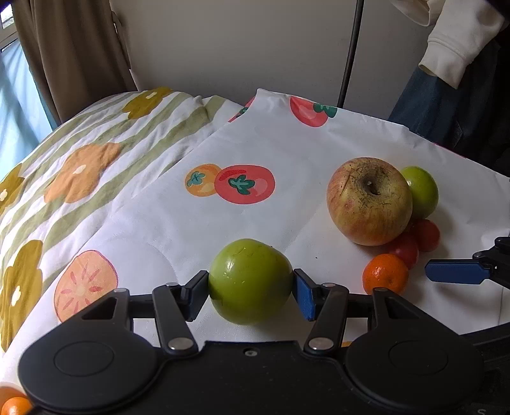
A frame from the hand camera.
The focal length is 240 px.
Taking depth into account, the large yellow-red apple near 369,198 and the flowered quilt near 98,160 are 0.714 metres apart.
The real width of the green fruit near 250,275 is roughly 0.048 metres.
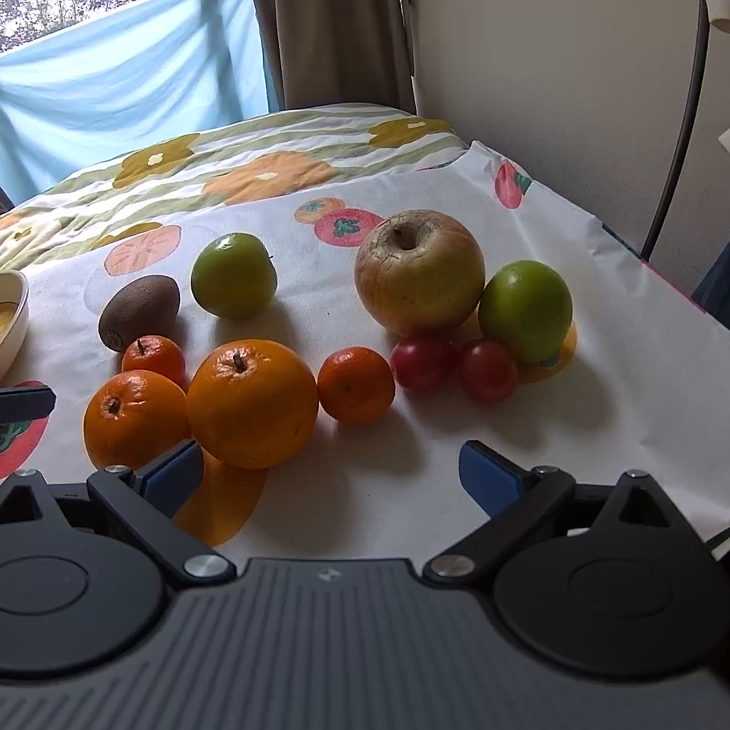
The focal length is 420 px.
Taking depth into account, the kiwi near 142,308 and the green apple near 232,274 are 0.062 metres apart.
The real width of the large apple near 420,264 is roughly 0.068 metres.
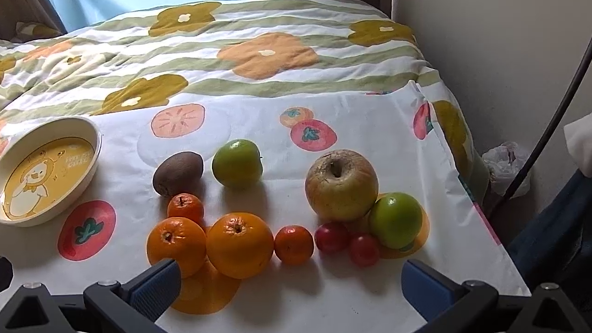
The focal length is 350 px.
Taking depth into account, the flower-print quilt near 307,44 and the kiwi near 181,169 are 0.789 metres apart.
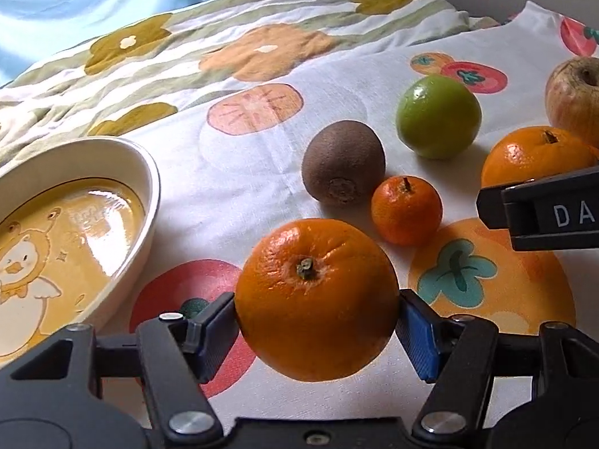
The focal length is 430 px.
Taking depth into account, the cream bowl near 50,249 and the green apple near 437,120 are 0.268 metres apart.
